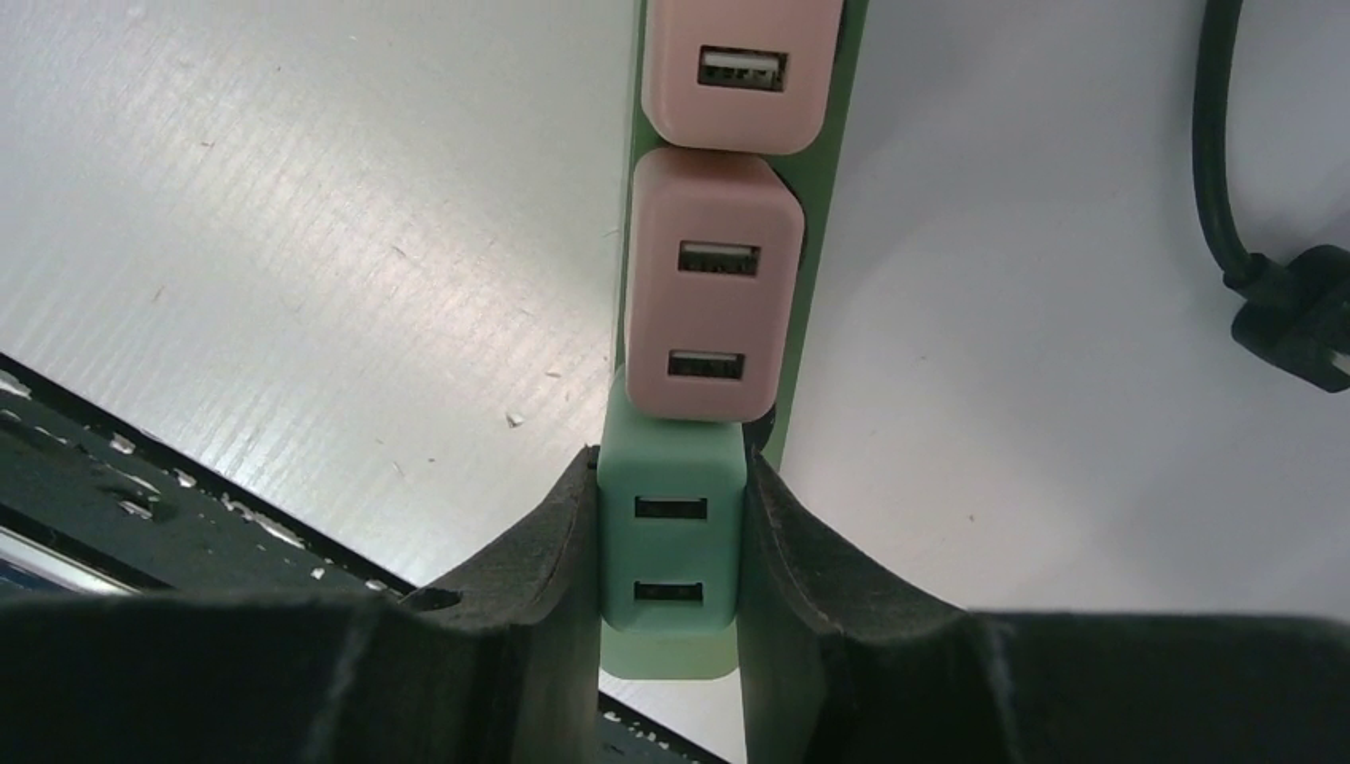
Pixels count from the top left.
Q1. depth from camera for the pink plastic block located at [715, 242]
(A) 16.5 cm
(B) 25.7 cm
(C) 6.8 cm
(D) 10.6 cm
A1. (D) 10.6 cm

